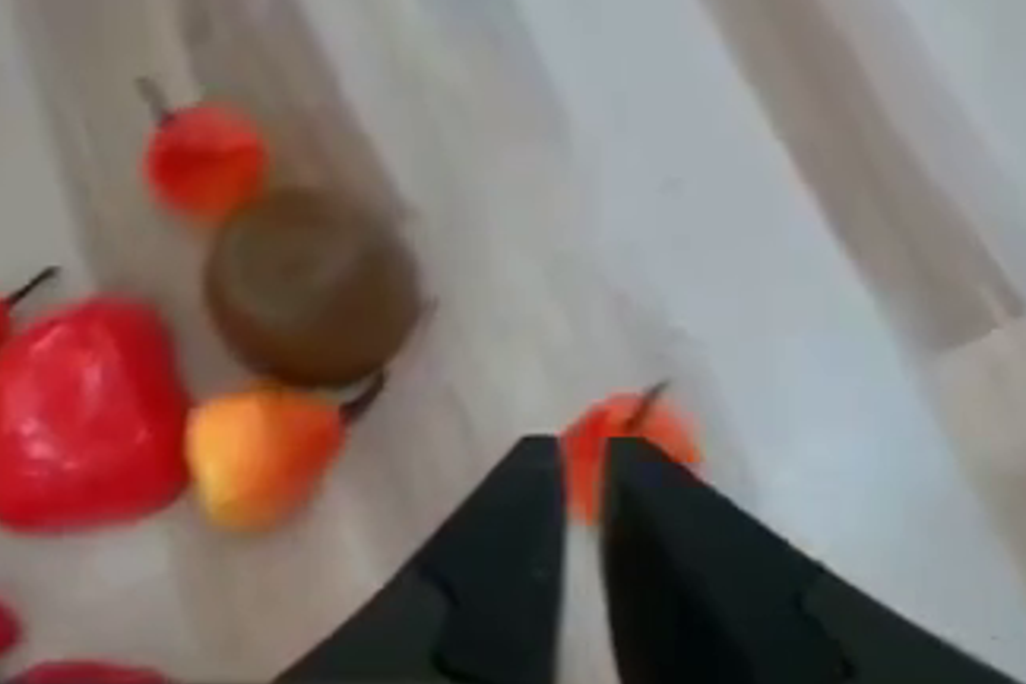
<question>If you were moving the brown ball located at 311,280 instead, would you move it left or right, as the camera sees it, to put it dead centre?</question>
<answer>right</answer>
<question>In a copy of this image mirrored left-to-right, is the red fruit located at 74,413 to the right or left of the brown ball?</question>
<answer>right</answer>
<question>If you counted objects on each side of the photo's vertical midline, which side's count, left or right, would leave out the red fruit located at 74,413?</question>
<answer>right</answer>
